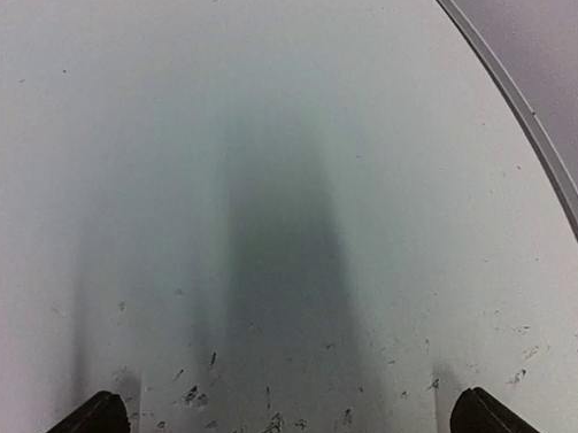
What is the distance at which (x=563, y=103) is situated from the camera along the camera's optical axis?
0.163 m

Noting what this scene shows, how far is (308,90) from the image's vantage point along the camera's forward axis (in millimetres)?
171

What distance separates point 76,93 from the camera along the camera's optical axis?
0.554 feet

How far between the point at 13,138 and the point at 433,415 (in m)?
0.208

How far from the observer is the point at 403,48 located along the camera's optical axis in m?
0.191

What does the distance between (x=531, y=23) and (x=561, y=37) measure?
0.024m

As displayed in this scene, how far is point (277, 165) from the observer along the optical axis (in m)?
0.149

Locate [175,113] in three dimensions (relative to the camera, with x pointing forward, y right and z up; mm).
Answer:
(161, -49, 44)

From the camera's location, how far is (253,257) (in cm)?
13.0

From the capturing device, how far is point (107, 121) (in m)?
0.159

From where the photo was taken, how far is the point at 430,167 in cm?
15.2

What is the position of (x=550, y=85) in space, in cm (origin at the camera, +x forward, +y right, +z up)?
(16.9, 13.8, 6.9)

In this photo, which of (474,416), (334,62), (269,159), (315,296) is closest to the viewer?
(474,416)

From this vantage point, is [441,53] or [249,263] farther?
[441,53]

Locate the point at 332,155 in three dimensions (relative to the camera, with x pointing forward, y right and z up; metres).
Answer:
(0.152, 0.017, 0.024)

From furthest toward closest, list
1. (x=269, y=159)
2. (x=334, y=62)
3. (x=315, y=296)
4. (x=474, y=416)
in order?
(x=334, y=62) > (x=269, y=159) > (x=315, y=296) > (x=474, y=416)

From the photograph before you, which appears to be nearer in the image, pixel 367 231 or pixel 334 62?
pixel 367 231

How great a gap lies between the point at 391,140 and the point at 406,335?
0.080m

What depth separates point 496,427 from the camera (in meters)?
0.073

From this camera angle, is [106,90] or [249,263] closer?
[249,263]

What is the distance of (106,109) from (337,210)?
4.45 inches

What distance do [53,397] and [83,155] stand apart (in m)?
0.097

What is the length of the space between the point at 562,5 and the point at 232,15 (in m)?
0.180
